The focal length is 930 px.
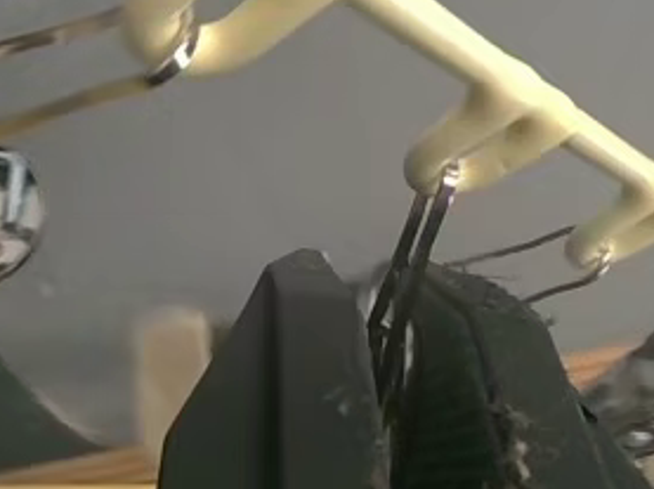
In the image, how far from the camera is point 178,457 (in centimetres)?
6.9

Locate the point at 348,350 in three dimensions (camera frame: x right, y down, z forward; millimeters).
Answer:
(2, 9, 76)

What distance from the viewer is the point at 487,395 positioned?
0.073 m

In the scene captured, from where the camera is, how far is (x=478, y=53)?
11.1 cm

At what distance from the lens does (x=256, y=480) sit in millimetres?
68

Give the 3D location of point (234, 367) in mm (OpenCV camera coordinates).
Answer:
(-8, 10, 76)

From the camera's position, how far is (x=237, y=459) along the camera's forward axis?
0.069m

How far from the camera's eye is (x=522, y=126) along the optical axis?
4.79 inches

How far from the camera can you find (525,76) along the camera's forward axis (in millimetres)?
114

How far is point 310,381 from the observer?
0.237ft

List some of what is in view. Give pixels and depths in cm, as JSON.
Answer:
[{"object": "clip", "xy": [388, 329], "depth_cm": 9.3}]
